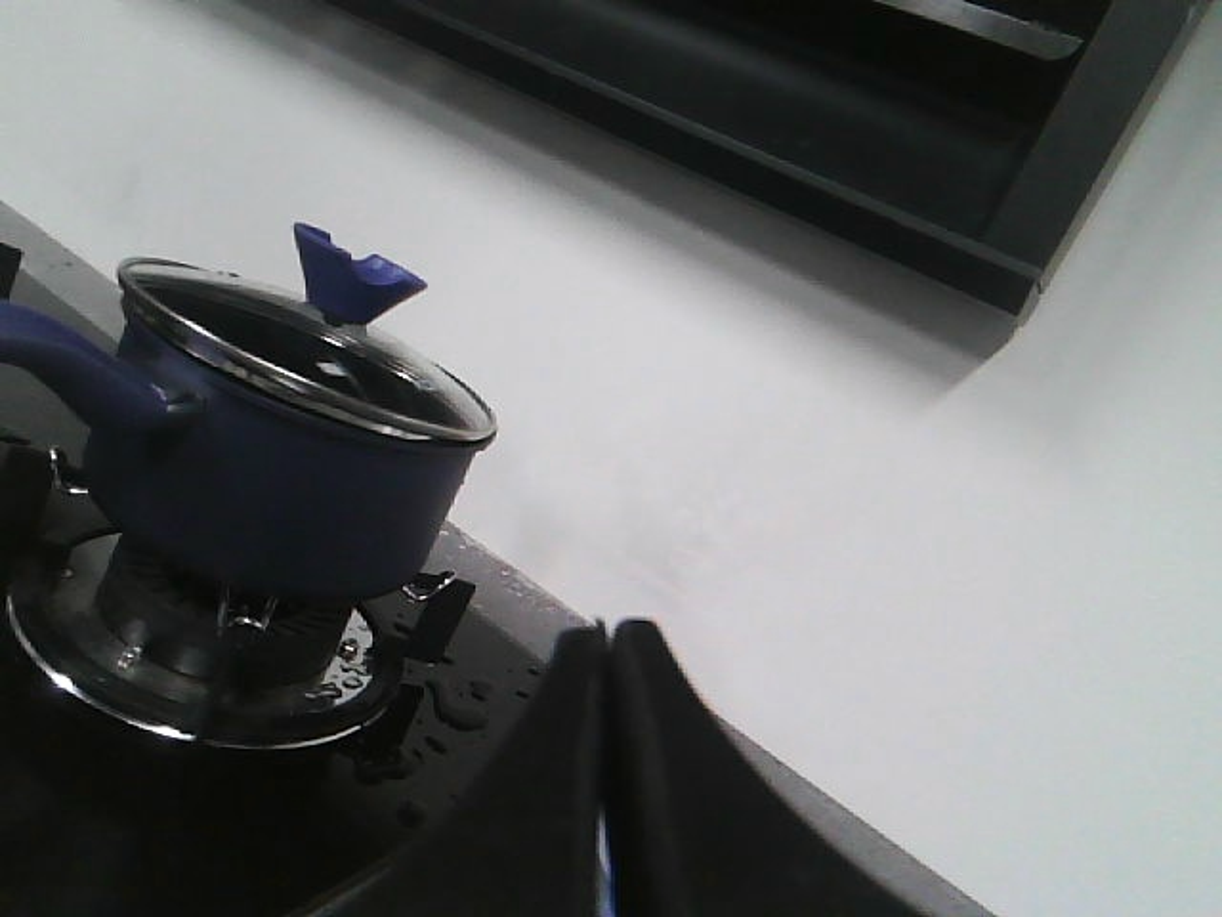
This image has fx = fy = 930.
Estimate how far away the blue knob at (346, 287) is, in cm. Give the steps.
Physical size ≈ 3.3 cm
Edges: (330, 323), (359, 259)
Size in pixels = √((359 − 330)² + (323 − 259)²) = 70 px
Distance from the camera = focal length × physical size / size in pixels = 930 × 3.3 / 70 = 43.8 cm
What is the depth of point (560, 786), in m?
0.080
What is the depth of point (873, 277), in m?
0.591
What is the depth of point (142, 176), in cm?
89.5
